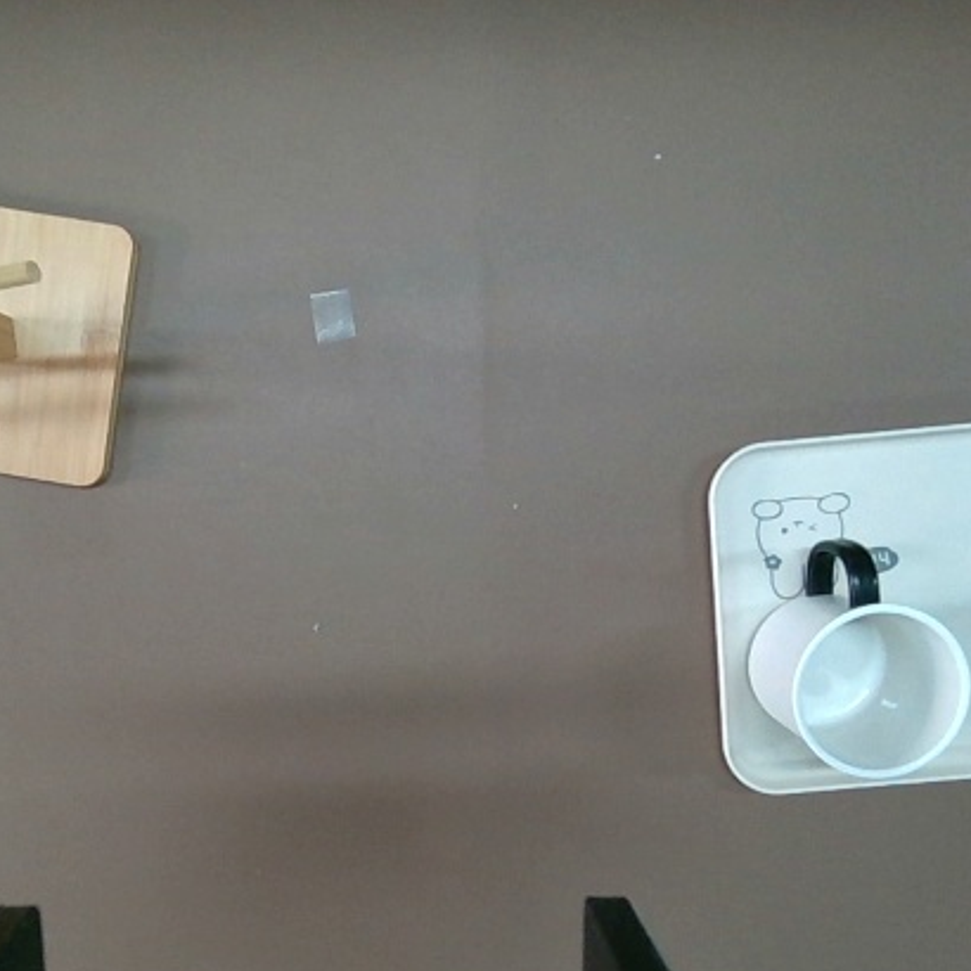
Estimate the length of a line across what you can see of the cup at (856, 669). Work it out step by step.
Real size ~ 12.0 cm
Edge pixels: (787, 602), (941, 752)
Apparent size = sqrt((941 - 787)**2 + (752 - 602)**2) = 215 px
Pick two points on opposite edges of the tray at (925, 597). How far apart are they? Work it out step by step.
Real size ~ 22.2 cm
Edge pixels: (912, 429), (941, 781)
Apparent size = sqrt((941 - 912)**2 + (781 - 429)**2) = 353 px
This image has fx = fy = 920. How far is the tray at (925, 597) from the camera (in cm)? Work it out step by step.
Depth = focal length * real size / apparent size = 920 * 22.2 / 353 = 57.9 cm
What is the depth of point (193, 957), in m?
0.60
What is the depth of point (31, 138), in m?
0.56
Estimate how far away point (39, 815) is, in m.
0.60
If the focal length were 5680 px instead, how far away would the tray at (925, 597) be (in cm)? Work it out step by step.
Depth = focal length * real size / apparent size = 5680 * 22.2 / 353 = 357.2 cm
